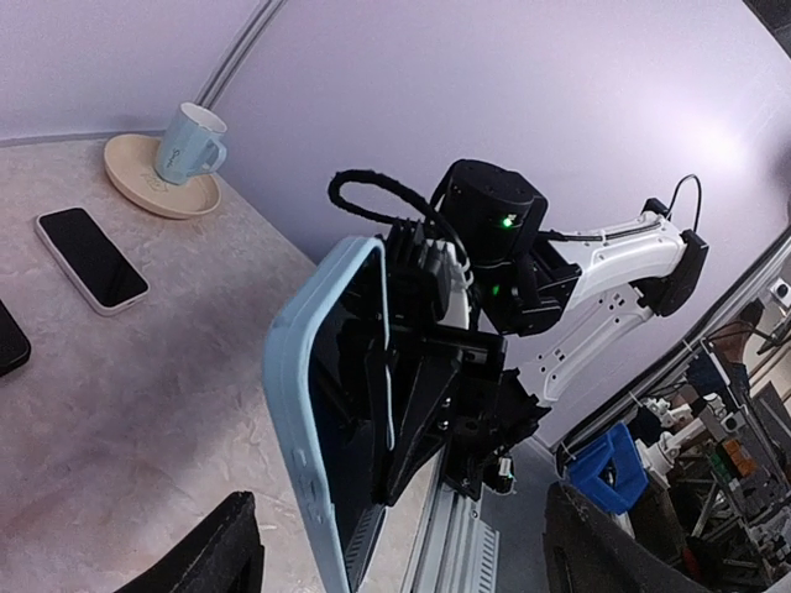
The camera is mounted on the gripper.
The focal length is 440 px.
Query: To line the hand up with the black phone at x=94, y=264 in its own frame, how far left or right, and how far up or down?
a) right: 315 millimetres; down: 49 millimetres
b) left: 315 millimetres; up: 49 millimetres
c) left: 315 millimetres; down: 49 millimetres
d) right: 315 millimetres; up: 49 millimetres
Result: c
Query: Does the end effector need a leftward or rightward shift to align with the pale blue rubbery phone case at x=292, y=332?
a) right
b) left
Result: b
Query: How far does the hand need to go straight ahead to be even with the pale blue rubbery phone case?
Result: 20 millimetres
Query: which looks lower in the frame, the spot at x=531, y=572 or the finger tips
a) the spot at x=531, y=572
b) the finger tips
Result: a
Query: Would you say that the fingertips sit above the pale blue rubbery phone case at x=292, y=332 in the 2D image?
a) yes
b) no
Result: b
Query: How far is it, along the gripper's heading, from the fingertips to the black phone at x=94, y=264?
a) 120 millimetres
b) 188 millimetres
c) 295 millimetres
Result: c
